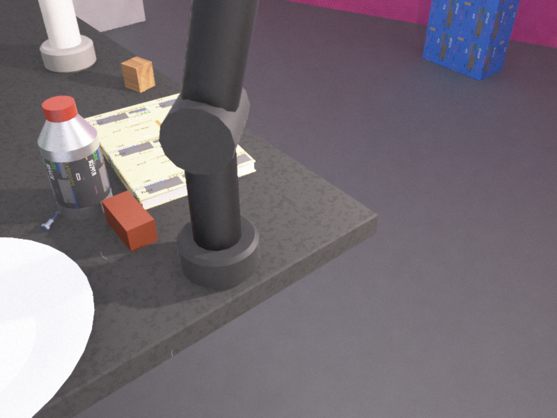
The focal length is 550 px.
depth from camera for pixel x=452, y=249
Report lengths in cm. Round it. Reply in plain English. Its depth is about 186 centimetres.
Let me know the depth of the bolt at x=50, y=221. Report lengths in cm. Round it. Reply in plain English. The depth is 57 centimetres.
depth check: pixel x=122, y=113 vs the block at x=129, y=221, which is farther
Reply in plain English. I think pixel x=122, y=113.
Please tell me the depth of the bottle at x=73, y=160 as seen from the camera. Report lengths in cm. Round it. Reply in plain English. It's roughly 54 centimetres from the lens.
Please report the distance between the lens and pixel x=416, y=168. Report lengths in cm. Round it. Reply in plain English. 223 centimetres, roughly.
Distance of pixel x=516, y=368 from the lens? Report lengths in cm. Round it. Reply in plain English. Looks like 149 centimetres.
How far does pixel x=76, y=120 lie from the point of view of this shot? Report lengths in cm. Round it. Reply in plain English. Pixel x=76, y=120 sits about 54 centimetres away.
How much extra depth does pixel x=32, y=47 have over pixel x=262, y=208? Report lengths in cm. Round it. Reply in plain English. 35 centimetres, approximately.
